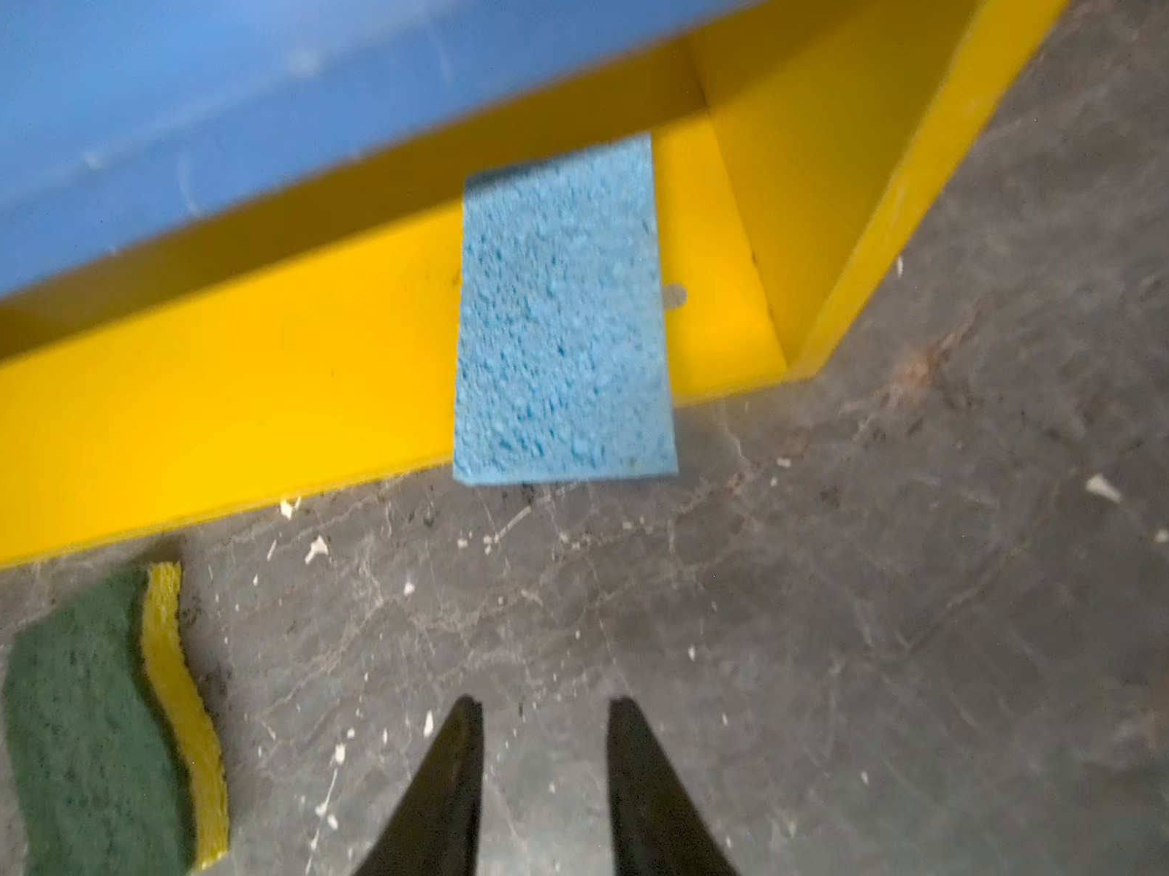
[request] Can you estimate how long the blue sponge is?
[reply] 0.118 metres.
[request] For a two-finger grasp, how wide is the blue sponge?
[reply] 0.073 metres.
[request] depth of the blue sponge
[reply] 0.166 metres.
